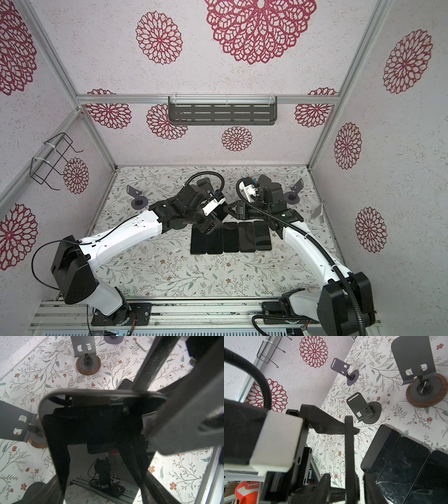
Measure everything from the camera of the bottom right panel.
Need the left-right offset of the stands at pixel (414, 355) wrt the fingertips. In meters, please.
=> 0.145 meters right
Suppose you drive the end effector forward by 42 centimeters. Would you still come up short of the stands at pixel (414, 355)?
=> No
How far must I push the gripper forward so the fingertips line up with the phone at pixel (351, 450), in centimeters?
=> About 1.1 centimeters
